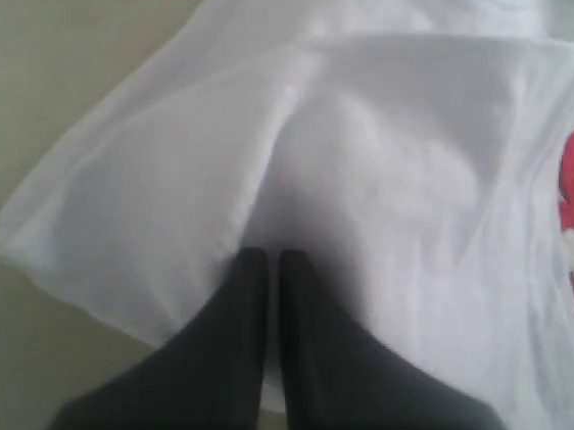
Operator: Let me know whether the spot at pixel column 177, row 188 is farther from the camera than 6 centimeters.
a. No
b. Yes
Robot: b. Yes
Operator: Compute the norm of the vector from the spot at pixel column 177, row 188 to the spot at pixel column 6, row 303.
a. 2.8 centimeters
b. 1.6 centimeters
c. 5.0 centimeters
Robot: c. 5.0 centimeters
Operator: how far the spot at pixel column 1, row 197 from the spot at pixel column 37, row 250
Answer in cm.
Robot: 1.7 centimeters
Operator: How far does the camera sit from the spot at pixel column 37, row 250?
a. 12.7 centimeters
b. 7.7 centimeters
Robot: a. 12.7 centimeters
